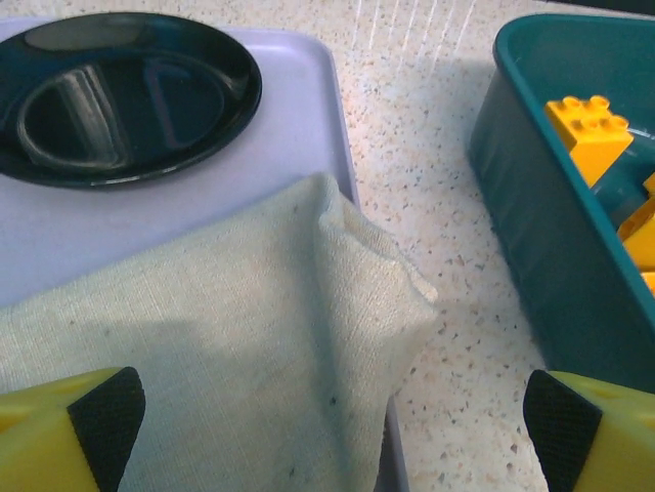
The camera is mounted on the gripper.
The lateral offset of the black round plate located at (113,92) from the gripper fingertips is 5 inches to the left.
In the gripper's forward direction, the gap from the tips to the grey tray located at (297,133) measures 6 inches.
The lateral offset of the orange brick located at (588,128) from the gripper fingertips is 5 inches to the right.
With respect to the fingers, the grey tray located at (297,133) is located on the left.
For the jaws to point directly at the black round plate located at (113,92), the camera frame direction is up.
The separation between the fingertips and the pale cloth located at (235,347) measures 2 inches.
